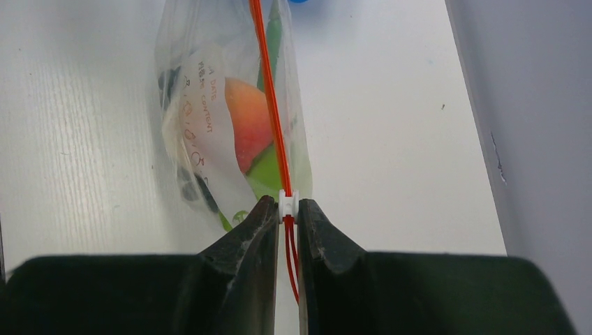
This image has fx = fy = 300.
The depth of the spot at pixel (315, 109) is 44.2 cm.
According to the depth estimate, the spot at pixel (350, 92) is 46.9 cm from the camera.
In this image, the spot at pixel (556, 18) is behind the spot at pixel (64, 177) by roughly 14.2 cm.
